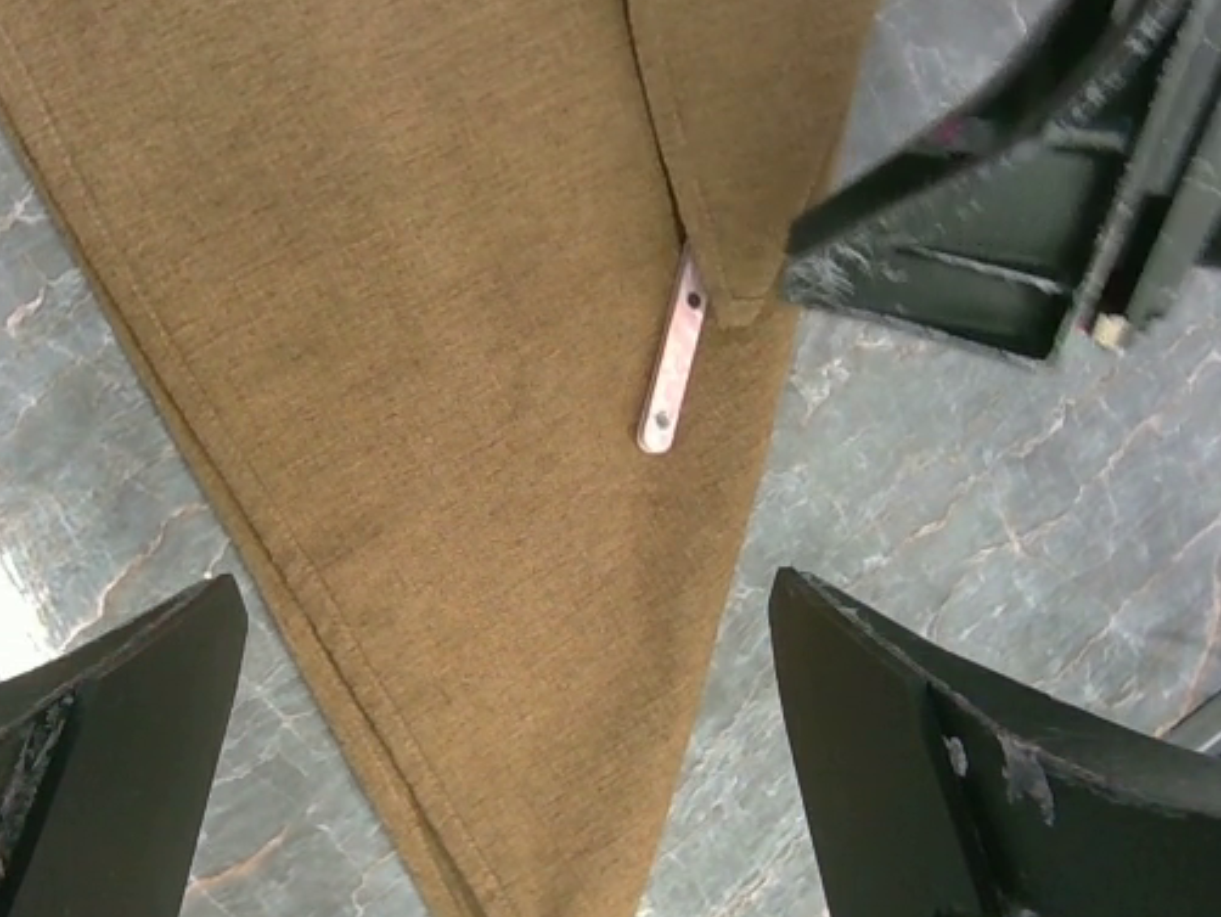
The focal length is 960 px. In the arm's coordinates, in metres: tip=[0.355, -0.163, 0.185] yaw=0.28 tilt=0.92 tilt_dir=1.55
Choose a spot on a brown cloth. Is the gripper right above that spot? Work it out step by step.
Brown cloth: pixel (373, 154)
Going straight down, the gripper lands at: (315, 529)
Error right in the picture ≈ 0.019 m
Error up in the picture ≈ 0.123 m
Picture right, in the arm's axes = (cos(yaw), sin(yaw)) = (cos(0.28), sin(0.28)) = (0.961, 0.276)
Picture up, in the arm's axes = (-sin(yaw), cos(yaw)) = (-0.276, 0.961)
Move = error right × picture right + error up × picture up = 0.019 × (0.961, 0.276) + 0.123 × (-0.276, 0.961) = (-0.016, 0.123) m
Goal = tip + move = (0.355, -0.163) + (-0.016, 0.123) = (0.339, -0.040) m
Distance to move = √((-0.016)² + 0.123²) = 0.124 m
Lined up (within 0.02 m)? 0.124 ≥ 0.02, so no
